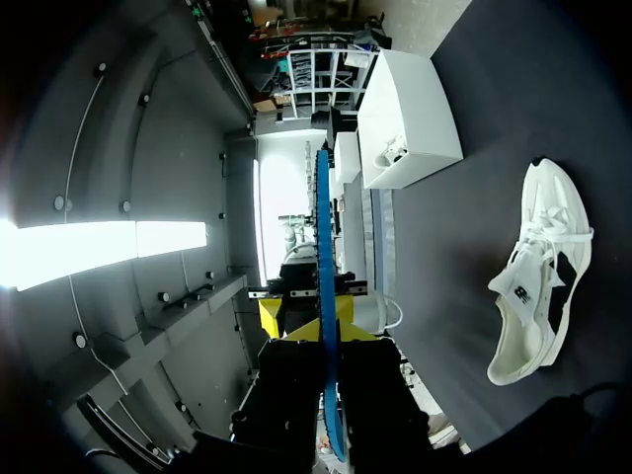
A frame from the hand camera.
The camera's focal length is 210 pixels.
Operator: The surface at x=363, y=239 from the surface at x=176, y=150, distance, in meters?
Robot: 3.41
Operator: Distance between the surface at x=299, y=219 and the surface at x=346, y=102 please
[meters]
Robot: 3.76
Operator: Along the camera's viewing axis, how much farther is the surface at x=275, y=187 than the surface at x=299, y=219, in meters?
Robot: 2.89
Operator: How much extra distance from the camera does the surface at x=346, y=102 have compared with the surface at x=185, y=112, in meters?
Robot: 1.39
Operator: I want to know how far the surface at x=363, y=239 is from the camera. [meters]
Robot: 1.45
